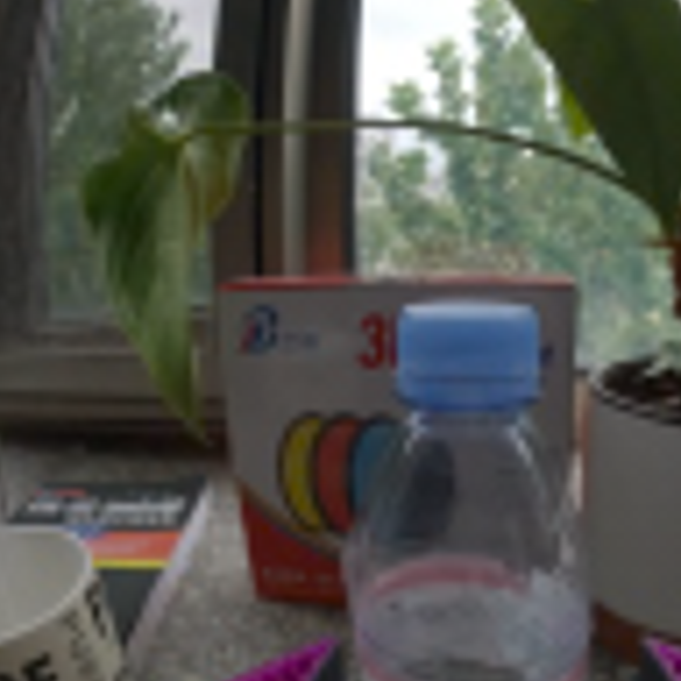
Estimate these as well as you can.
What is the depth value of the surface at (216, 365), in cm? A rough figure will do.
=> It's roughly 67 cm from the lens.
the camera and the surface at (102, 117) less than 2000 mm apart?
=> yes
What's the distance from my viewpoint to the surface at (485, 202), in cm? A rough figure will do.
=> Depth: 66 cm.
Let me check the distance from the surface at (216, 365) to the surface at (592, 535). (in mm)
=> Somewhere around 459 mm.
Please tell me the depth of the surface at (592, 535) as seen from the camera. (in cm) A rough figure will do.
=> I'd estimate 31 cm.
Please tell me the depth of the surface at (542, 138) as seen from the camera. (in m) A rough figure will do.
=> Depth: 0.63 m.
